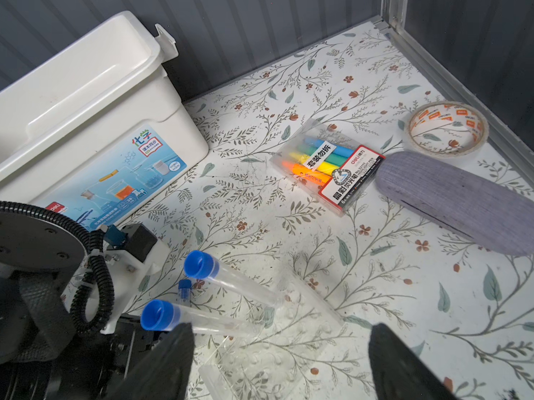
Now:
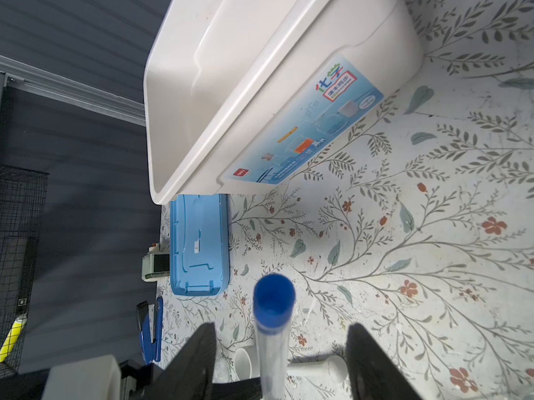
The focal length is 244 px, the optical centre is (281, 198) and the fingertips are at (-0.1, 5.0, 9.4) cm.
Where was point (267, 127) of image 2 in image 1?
[89, 162]
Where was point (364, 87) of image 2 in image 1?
[169, 153]
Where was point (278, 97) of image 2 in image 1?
[99, 139]
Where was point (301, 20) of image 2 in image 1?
[115, 91]
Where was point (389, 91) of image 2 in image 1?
[189, 163]
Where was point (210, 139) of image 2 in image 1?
[24, 155]
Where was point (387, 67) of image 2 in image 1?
[183, 145]
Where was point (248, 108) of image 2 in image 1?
[69, 140]
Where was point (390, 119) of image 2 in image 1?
[192, 181]
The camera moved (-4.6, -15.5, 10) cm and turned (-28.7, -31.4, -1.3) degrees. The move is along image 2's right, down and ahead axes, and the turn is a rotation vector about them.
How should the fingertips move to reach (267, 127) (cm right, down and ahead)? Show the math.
Same point in image 1: (89, 162)
Lens distortion: small
With the camera's turn undone = (89, 162) rotated by (28.7, 31.4, 1.3) degrees = (238, 37)
Shift in y = 37 − 127 = -90 px
Pixels from centre = 37 − 198 = -161 px
Depth = (focal length × move down − pixels from centre × move ahead) ÷ shift = (244 × (-15.5) − (-161) × 10) ÷ (-90) = (-3782 − (-1610)) ÷ (-90) = -2172 ÷ (-90) = 24.1 cm
Right of the camera ≈ -1.4 cm
Down from the camera ≈ -6.6 cm
Offset = (right, down, depth) − fingertips = (-1.4, -6.6, 24.1) − (-0.1, 5.0, 9.4) = (-1.3, -11.6, 14.7) cm
Would closing now pinch that exact spot? no
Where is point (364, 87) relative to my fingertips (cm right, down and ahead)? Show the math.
Same point in image 1: (169, 153)
Lens distortion: small
With the camera's turn undone = (169, 153) rotated by (28.7, 31.4, 1.3) degrees = (306, 8)
Shift in y = 8 − 87 = -79 px
Pixels from centre = 8 − 198 = -190 px
Depth = (focal length × move down − pixels from centre × move ahead) ÷ shift = (244 × (-15.5) − (-190) × 10) ÷ (-79) = (-3782 − (-1900)) ÷ (-79) = -1882 ÷ (-79) = 23.8 cm
Right of the camera ≈ 8.1 cm
Down from the camera ≈ -10.2 cm
Offset = (right, down, depth) − fingertips = (8.1, -10.2, 23.8) − (-0.1, 5.0, 9.4) = (8.2, -15.2, 14.4) cm
Would closing now pinch that exact spot? no
